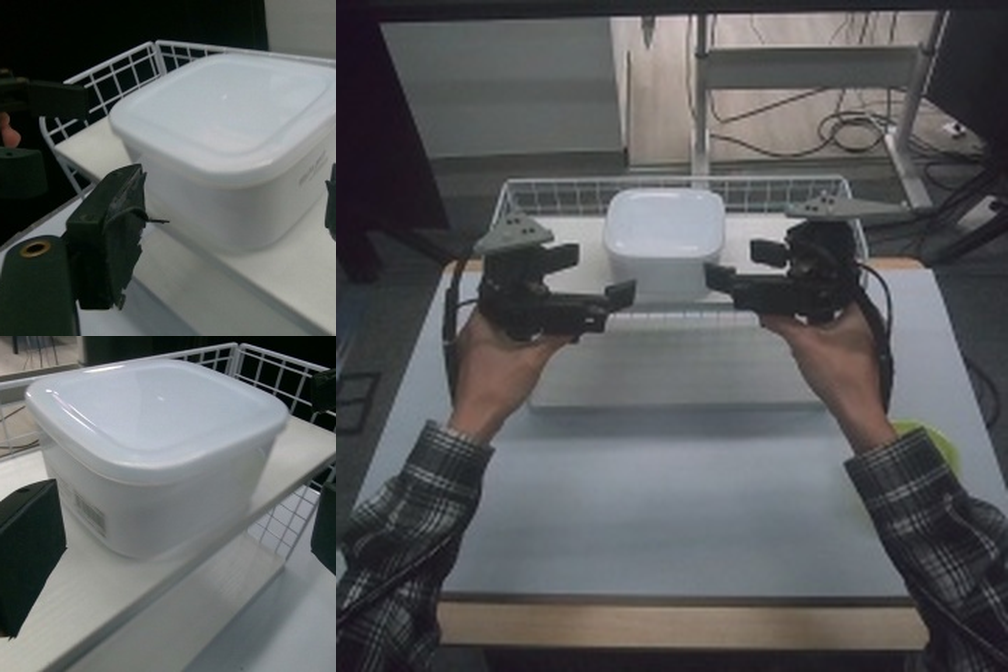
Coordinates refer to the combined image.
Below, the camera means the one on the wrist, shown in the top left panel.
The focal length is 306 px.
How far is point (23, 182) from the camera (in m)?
0.141
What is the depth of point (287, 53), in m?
1.766
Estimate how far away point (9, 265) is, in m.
0.060
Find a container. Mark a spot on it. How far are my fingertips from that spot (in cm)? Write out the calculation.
Where the fingertips would meet: pixel (235, 185), depth ≈ 11.2 cm
Container: pixel (237, 140), depth ≈ 14.4 cm
Forward = object depth - fingertip depth = 14.4 - 11.2 = 3.2 cm
Right of the fingertips ≈ 0.4 cm
Down from the fingertips ≈ -1.9 cm
Distance = √(forward² + right² + down²) = √(3.2² + 0.4² + (-1.9)²) = 3.7 cm
